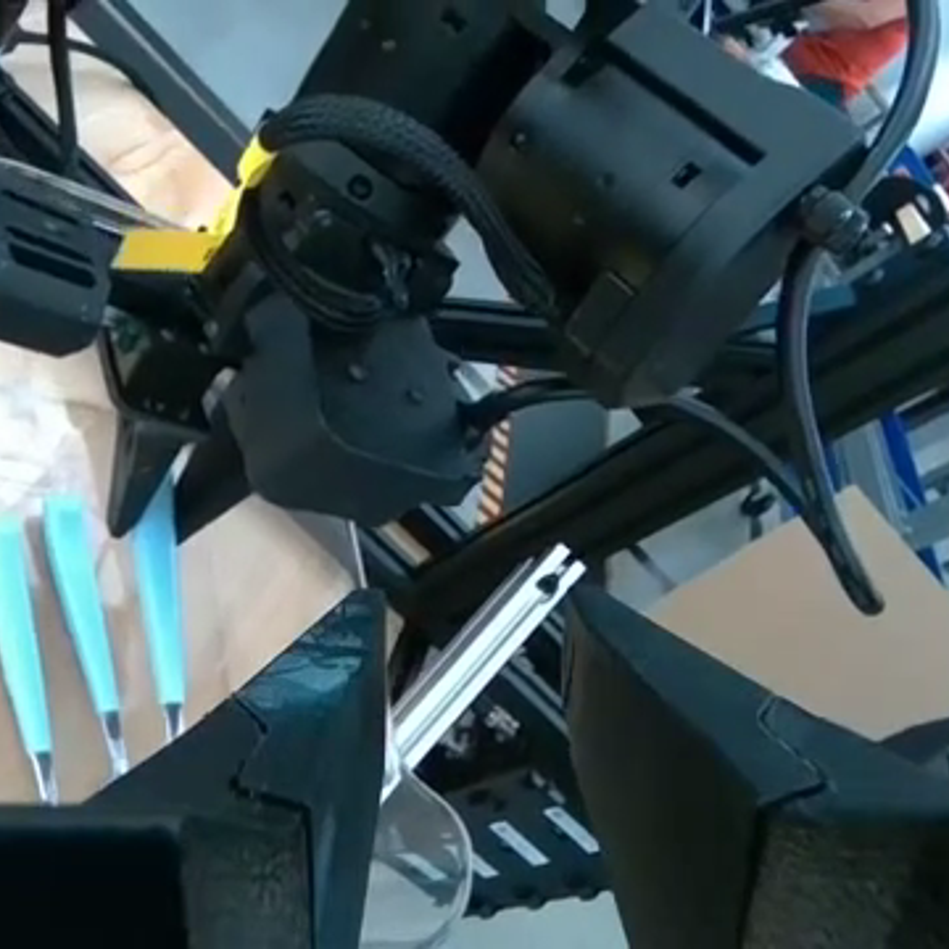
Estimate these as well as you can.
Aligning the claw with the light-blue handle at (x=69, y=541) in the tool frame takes 13.6 cm to the left and 8.3 cm down.
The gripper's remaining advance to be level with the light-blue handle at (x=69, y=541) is 21.5 cm.
